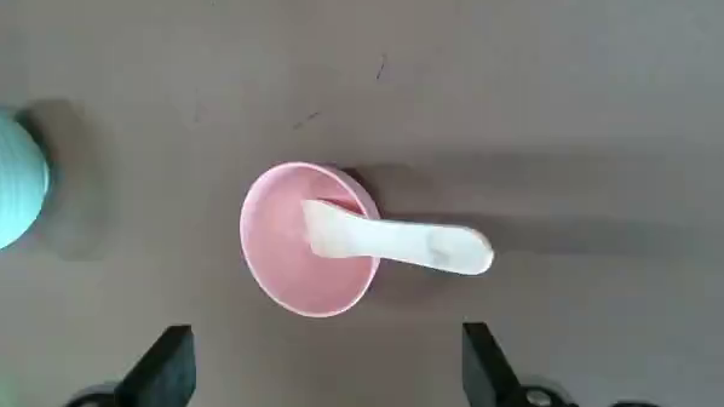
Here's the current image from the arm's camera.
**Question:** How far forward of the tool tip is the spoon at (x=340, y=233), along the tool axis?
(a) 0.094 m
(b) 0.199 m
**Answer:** (b)

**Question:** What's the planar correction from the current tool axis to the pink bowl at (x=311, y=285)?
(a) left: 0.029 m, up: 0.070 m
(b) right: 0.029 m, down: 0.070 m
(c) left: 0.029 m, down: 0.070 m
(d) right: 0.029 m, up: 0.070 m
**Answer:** (c)

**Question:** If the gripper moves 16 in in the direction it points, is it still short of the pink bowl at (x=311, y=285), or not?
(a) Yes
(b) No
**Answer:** (b)

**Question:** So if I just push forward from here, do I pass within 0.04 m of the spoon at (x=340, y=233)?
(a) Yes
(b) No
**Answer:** (a)

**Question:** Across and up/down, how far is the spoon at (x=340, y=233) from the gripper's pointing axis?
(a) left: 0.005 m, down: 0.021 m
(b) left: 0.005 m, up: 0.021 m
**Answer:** (a)

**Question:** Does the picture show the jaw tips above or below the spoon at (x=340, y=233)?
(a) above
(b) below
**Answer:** (b)

